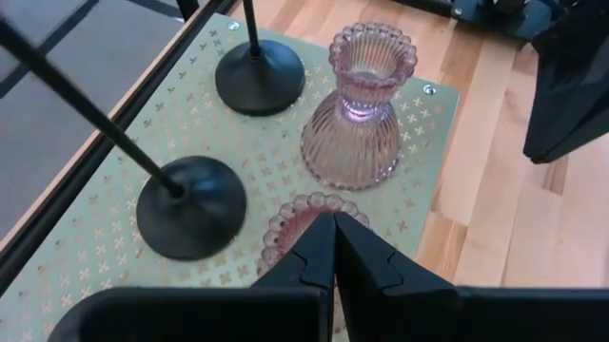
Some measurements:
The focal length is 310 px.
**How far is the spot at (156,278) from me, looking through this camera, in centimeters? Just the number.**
18.9

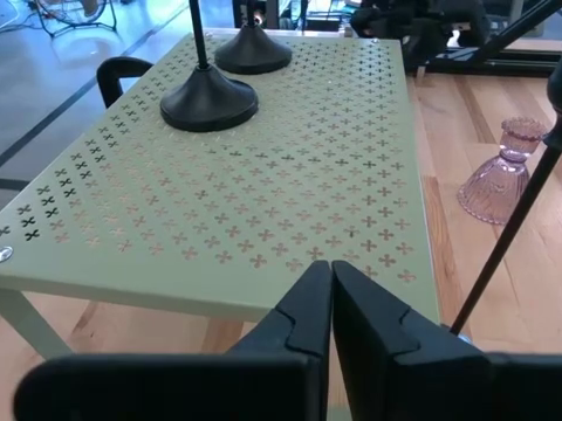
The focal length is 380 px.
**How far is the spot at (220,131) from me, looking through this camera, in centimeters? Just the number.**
25.7

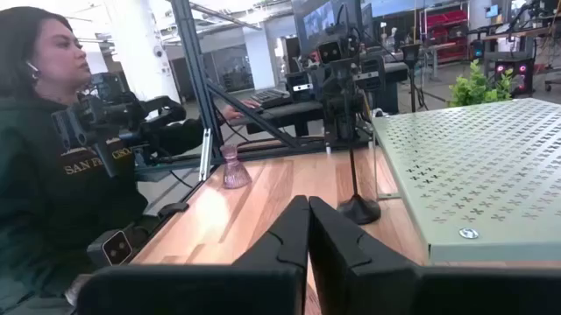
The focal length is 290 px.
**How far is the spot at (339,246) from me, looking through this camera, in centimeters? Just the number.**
6.8

